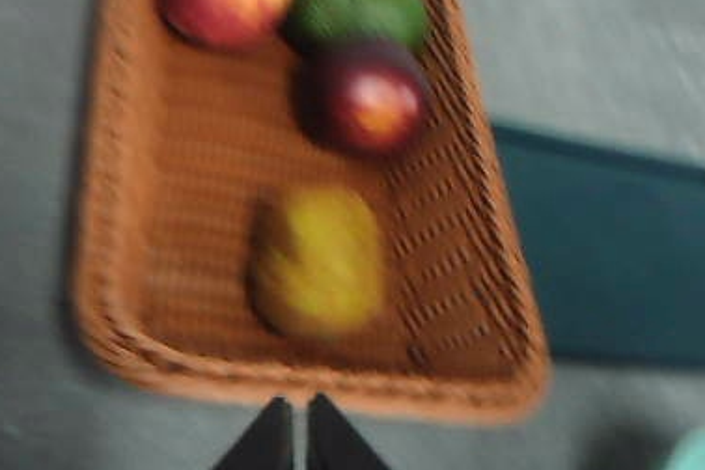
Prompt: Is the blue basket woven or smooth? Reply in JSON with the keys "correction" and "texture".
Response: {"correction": "The basket is orange-brown, not blue.", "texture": "woven"}

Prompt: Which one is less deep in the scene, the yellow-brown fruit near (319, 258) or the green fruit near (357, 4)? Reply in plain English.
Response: Should be the yellow-brown fruit.

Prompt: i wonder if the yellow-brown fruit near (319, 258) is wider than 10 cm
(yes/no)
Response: No.

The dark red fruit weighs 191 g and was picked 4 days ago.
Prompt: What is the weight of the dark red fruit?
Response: 191 g

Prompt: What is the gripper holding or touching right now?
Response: The gripper doesn't appear to be holding or touching anything.

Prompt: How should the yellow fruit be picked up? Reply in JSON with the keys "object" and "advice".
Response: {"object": "yellow fruit", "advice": "Grip it gently around its sides to avoid bruising it, then lift it straight up."}

